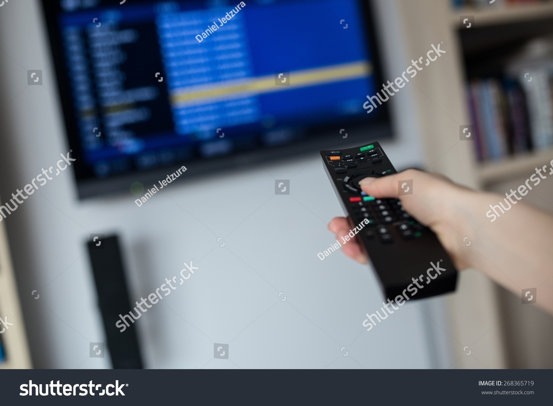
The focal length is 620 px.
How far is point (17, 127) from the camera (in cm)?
62.7
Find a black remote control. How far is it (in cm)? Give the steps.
Location: (389, 228)
Endpoints: (338, 151), (432, 295)
Size in the image = sqrt((432 - 338)^2 + (295 - 151)^2) = 172 px
Physical size ≈ 12.8 cm
Depth = focal length * physical size / size in the image = 620 * 12.8 / 172 = 46.1 cm
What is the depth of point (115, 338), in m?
0.59
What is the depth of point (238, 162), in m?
0.67
